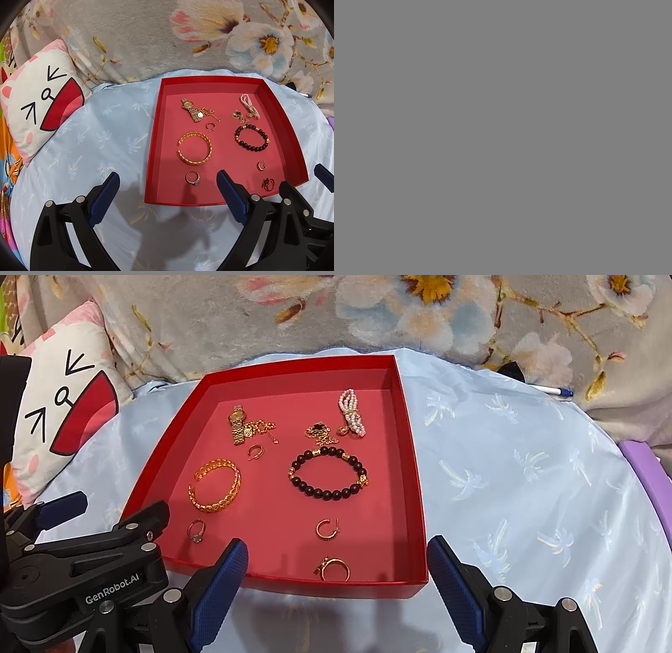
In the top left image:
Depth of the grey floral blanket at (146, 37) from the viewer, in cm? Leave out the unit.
26.1

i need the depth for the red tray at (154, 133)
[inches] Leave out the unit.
7.3

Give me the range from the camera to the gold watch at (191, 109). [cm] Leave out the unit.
24.7

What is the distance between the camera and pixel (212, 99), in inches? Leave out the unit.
10.3

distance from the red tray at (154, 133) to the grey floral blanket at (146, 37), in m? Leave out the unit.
0.265

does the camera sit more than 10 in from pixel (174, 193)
nope

